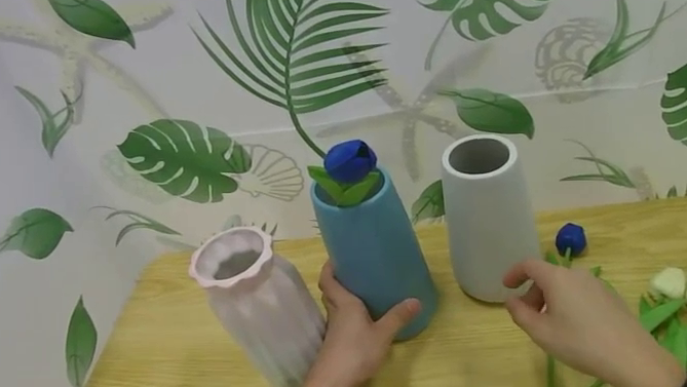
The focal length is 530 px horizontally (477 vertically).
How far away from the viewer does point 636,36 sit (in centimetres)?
45.5

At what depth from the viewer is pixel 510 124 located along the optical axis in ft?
1.79

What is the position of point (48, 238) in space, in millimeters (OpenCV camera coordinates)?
(-306, 51, 592)

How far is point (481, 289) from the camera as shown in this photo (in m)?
0.57

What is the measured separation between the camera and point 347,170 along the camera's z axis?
14.20 inches

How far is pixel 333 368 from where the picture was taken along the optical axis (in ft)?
1.49

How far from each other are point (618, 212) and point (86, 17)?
61.8 cm

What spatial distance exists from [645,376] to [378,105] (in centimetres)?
35.8

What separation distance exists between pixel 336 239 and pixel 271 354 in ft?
0.41

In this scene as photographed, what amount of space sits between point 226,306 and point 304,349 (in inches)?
3.91

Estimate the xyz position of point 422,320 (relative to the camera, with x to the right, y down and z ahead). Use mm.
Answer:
(83, 146, 552)

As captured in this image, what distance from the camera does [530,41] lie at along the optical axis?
0.48 metres

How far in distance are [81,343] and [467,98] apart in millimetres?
526

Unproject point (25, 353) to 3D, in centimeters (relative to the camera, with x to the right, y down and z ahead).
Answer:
(-30.0, 16.9, 54.7)

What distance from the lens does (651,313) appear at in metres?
0.50

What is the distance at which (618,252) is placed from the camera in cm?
57.6

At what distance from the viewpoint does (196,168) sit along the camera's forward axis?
646 millimetres
